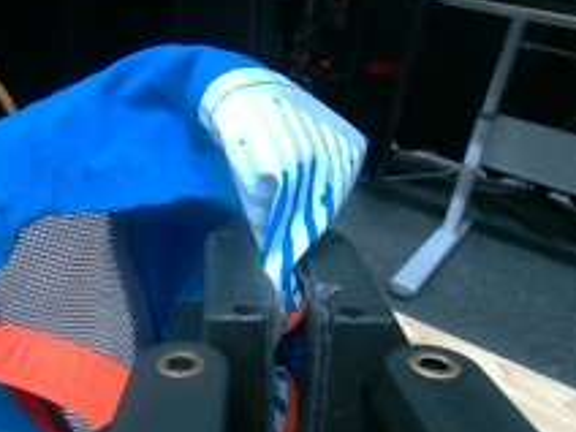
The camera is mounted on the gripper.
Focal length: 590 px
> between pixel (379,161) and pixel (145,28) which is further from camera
pixel (379,161)
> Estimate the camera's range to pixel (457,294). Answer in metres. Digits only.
1.61
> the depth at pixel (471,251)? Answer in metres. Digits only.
1.81
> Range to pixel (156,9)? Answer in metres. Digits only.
1.51
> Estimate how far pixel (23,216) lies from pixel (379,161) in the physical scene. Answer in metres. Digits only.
1.71
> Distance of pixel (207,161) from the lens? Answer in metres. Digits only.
0.11
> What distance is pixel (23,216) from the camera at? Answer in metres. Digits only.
0.10
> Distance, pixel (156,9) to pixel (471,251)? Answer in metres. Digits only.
1.12
